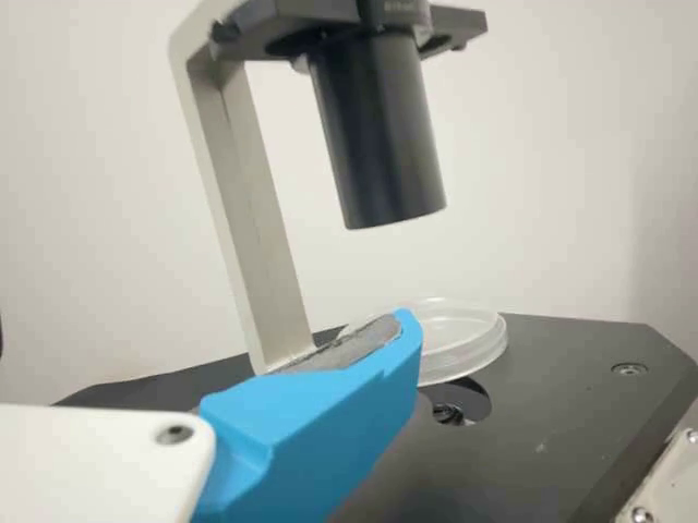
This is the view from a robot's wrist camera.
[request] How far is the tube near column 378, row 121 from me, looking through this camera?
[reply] 18.8 centimeters or so.
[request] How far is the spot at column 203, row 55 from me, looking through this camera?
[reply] 28.4 centimeters or so.
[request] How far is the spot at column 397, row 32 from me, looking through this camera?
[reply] 18.7 centimeters or so.
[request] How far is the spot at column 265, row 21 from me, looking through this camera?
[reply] 15.4 centimeters or so.
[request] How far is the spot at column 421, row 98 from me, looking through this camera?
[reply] 19.6 centimeters or so.
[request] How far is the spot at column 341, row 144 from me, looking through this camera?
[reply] 19.5 centimeters or so.
